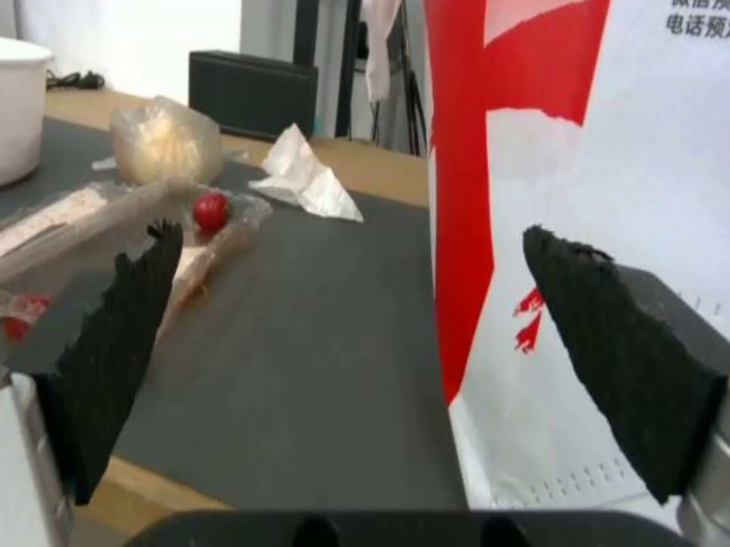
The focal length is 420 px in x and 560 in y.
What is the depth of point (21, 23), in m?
0.966
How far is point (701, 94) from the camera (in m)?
0.125
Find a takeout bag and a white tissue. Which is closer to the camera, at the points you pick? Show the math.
Takeout bag: pixel (582, 43), depth ≈ 13.8 cm
White tissue: pixel (299, 180), depth ≈ 45.8 cm
Comparison: 13.8 < 45.8
Answer: takeout bag
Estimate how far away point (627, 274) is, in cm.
8.9
